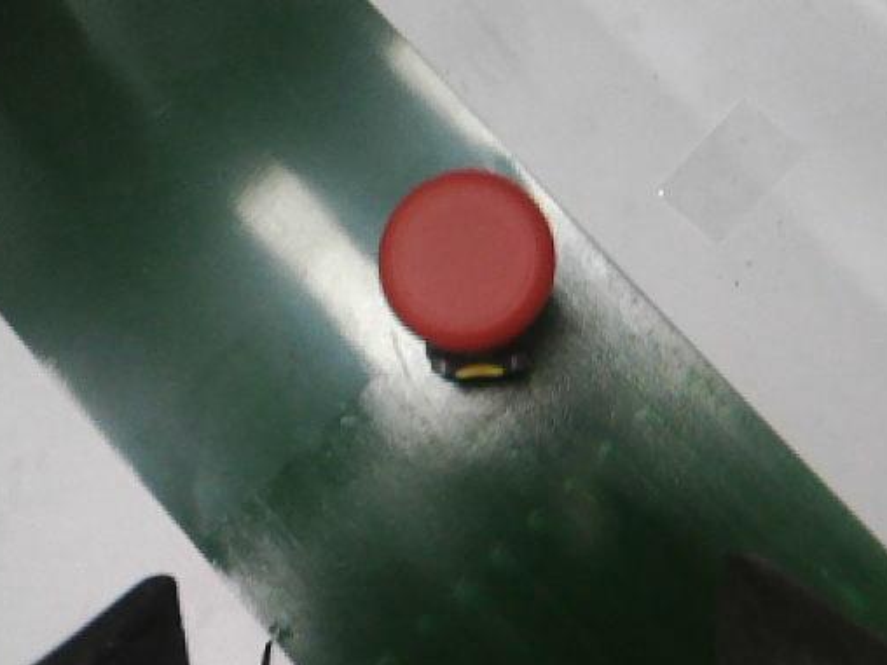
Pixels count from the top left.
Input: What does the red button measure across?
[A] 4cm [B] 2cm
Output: A
